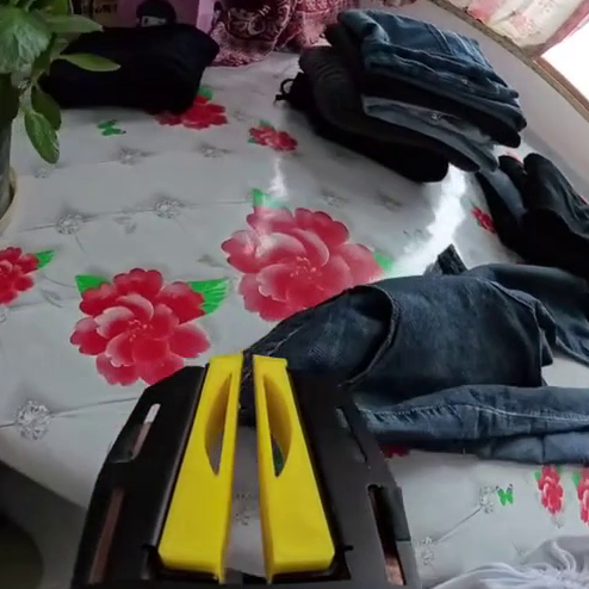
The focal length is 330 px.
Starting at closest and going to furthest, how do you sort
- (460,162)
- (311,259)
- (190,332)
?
(190,332)
(311,259)
(460,162)

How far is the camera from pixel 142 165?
1.472 ft

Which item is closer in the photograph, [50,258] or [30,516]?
[50,258]

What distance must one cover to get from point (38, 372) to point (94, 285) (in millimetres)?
113

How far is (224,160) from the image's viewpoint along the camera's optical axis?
50.6cm

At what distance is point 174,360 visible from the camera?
12.10 inches

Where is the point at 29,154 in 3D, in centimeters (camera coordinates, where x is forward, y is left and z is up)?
(40.1, 39.8, 24.0)

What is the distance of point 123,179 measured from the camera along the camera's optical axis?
16.62 inches

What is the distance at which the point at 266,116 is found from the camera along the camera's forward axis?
24.85 inches

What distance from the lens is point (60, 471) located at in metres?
0.217

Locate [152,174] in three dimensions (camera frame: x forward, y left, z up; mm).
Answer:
(443, 197, 178)

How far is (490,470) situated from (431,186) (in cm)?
57.7

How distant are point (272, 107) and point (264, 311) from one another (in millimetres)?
502

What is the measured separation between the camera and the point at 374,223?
54.1cm

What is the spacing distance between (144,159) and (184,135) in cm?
9.4

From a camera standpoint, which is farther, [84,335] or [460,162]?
[460,162]

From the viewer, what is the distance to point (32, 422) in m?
0.224

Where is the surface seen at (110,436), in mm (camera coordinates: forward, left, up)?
(244, 160, -120)

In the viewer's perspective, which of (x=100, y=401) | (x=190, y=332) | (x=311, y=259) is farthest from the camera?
(x=311, y=259)

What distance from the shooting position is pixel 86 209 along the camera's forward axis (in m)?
0.376

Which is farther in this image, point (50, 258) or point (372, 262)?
point (372, 262)

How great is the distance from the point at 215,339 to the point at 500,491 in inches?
15.96

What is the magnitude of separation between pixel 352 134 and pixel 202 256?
16.42 inches
